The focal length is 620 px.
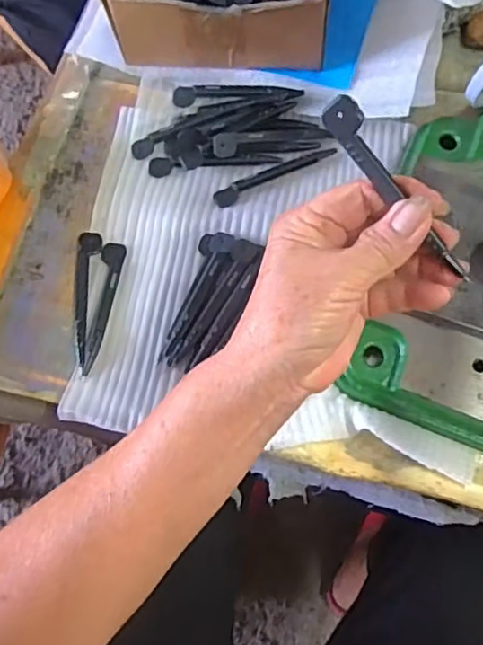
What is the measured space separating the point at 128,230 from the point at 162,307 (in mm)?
65

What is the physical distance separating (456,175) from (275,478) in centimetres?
23.4

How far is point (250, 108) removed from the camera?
45.9 centimetres

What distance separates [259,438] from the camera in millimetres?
297

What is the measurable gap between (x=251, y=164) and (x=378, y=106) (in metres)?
0.100

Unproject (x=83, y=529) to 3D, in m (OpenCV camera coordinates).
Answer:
(-0.070, 0.091, 0.276)

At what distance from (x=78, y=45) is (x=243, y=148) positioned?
169 millimetres

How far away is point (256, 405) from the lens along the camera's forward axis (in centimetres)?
28.1

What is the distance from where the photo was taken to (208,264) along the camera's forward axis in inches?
16.76

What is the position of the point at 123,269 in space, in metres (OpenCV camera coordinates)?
(-0.084, -0.037, 0.437)

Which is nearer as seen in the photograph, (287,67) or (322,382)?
(322,382)

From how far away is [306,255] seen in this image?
0.913 ft

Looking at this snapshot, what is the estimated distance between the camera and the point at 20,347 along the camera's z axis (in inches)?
16.53

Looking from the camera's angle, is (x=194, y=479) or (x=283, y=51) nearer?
(x=194, y=479)

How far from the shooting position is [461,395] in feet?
1.226

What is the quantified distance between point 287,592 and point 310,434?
562mm

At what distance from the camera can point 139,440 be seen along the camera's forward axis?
0.287 m

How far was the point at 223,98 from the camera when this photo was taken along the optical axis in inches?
18.53

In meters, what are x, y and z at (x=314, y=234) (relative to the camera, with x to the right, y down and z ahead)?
(0.034, -0.040, 0.285)

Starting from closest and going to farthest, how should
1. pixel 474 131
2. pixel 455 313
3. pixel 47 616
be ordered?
1. pixel 47 616
2. pixel 455 313
3. pixel 474 131

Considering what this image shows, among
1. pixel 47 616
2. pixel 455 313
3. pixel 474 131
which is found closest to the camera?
pixel 47 616

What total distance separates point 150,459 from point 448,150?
12.07 inches
